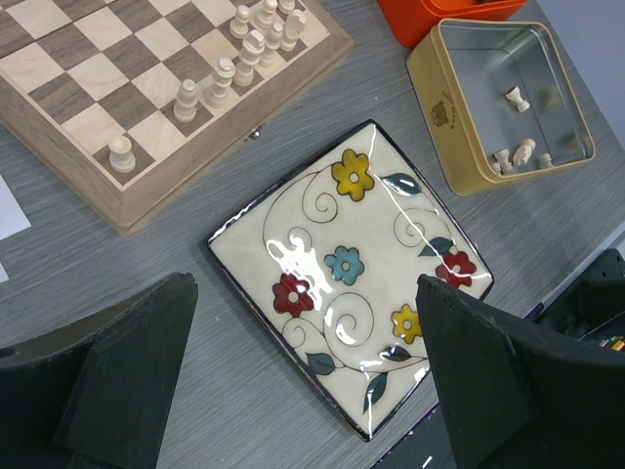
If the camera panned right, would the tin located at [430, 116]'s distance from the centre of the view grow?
No

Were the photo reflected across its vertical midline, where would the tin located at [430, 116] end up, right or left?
Left

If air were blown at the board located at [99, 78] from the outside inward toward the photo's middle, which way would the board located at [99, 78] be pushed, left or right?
Right

